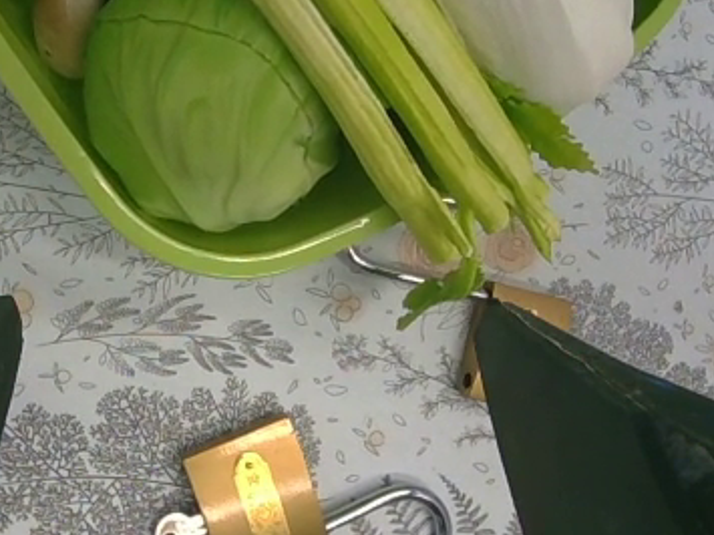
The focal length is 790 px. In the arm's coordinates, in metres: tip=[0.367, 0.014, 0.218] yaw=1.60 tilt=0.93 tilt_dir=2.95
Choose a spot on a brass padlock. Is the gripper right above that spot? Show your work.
Brass padlock: at (264, 519)
Going straight down, the gripper lands at: (125, 274)
Offset right in the picture ~ 0.059 m
Offset up in the picture ~ -0.106 m
Picture right, in the arm's axes = (cos(yaw), sin(yaw)) = (cos(1.60), sin(1.60)) = (-0.029, 1.000)
Picture up, in the arm's axes = (-sin(yaw), cos(yaw)) = (-1.000, -0.029)
Move = offset right * picture right + offset up * picture up = 0.059 * (-0.029, 1.000) + (-0.106) * (-1.000, -0.029) = (0.104, 0.062) m
New position = tip + move = (0.367, 0.014) + (0.104, 0.062) = (0.471, 0.076) m
Distance to move = sqrt(0.104**2 + 0.062**2) = 0.121 m
Lined up (within 0.02 m)? 0.121 >= 0.02, so no
